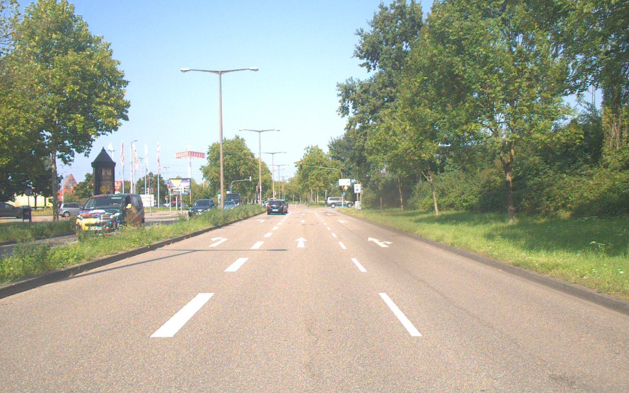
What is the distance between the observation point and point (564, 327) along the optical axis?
6933 mm

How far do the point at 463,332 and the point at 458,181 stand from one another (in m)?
41.1

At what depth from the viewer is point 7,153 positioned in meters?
37.9

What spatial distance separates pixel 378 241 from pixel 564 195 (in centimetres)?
986

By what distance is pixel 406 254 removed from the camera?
16369 mm

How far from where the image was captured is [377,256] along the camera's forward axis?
52.0 ft

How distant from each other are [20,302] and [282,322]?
4.14 metres

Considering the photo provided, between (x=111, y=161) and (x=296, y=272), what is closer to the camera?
(x=296, y=272)

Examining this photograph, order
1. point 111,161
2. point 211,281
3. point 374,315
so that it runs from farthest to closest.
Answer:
1. point 111,161
2. point 211,281
3. point 374,315

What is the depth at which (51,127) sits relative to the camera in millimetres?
34636

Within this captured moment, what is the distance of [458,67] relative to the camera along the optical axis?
21550mm

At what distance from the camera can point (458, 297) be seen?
29.7ft

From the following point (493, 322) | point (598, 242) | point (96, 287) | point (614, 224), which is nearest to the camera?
point (493, 322)

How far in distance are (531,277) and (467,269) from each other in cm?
179

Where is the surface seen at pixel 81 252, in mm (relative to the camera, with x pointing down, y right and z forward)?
(1187, -5211, 13061)

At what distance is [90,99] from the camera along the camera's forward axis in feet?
113

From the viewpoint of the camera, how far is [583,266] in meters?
10.7

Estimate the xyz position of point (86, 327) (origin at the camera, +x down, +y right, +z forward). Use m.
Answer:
(1.51, -2.74, 7.01)

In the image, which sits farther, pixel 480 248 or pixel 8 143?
pixel 8 143

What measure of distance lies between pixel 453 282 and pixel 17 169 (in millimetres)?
36971

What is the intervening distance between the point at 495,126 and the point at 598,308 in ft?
46.2

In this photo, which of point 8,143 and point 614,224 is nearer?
point 614,224

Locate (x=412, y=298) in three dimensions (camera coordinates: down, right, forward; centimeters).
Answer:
(153, 155, 913)
